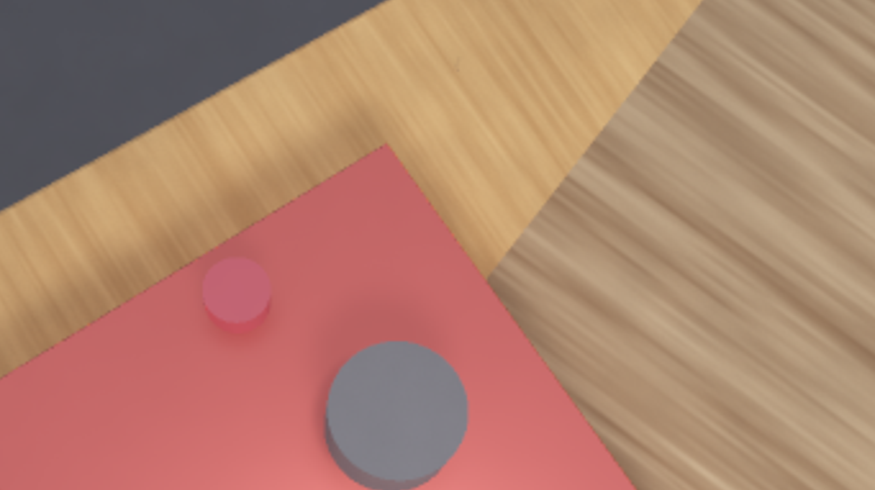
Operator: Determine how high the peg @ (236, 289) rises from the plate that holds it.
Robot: 1.2 cm
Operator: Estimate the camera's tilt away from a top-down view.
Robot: 20 degrees
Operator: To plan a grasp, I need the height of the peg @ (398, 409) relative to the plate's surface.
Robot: 2.5 cm
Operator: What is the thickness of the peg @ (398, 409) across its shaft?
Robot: 4.0 cm
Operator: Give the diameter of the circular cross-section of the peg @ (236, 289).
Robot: 2.0 cm
